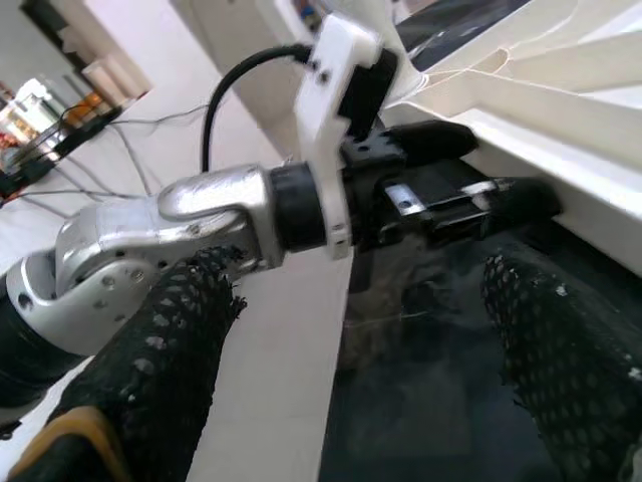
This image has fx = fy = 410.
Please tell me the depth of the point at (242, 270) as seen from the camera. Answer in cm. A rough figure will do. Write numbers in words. Twenty centimetres
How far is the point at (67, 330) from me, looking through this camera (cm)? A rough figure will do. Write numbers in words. Nineteen centimetres
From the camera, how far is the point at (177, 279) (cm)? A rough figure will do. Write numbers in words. Eight centimetres
